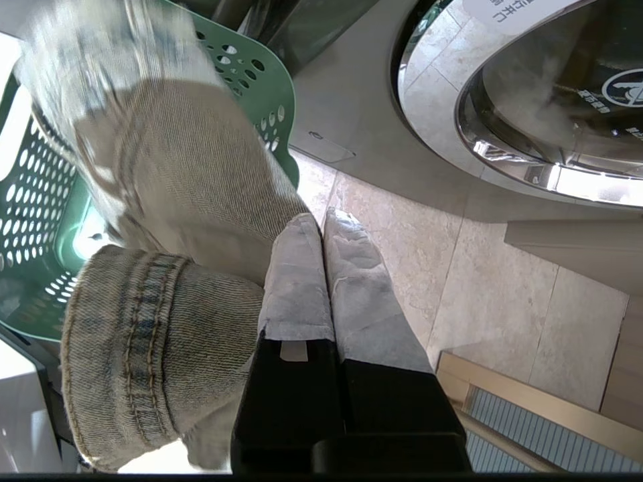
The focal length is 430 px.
the surface at [522, 282]/the surface at [544, 452] farther from lens: surface at [522, 282]
the surface at [504, 434]/the surface at [465, 333] farther from lens: surface at [465, 333]
the surface at [617, 271]/the surface at [609, 434] farther from lens: surface at [617, 271]
sensor-to-surface at [558, 58] distance (m): 0.395
estimated 3D distance, the surface at [504, 434] to the surface at [617, 271] (m): 0.571
est. distance the surface at [558, 58] to the surface at [522, 282] (m): 0.845
distance from the surface at [544, 452] to the surface at [609, 434] (m): 0.112
